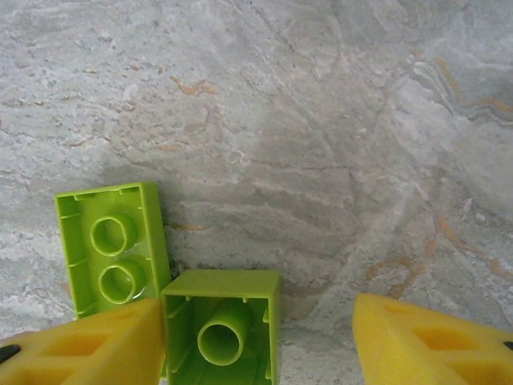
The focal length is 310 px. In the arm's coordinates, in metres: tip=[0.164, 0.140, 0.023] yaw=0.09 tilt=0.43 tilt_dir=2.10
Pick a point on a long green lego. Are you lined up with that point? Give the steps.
Long green lego: at (111, 249)
Spot straight below the gripper: (261, 311)
Error right in the image ≈ -0.050 m
Error up in the image ≈ 0.018 m
Image right, in the arm's axes = (cos(yaw), sin(yaw)) = (cos(0.09), sin(0.09)) = (0.996, 0.090)
Image up, in the arm's axes = (-sin(yaw), cos(yaw)) = (-0.090, 0.996)
Move = error right × image right + error up × image up = -0.050 × (0.996, 0.090) + 0.018 × (-0.090, 0.996) = (-0.051, 0.013) m
New position = tip + move = (0.164, 0.140) + (-0.051, 0.013) = (0.113, 0.153) m
Distance to move = √((-0.051)² + 0.013²) = 0.053 m
Lined up (within 0.02 m)? 0.053 ≥ 0.02, so no
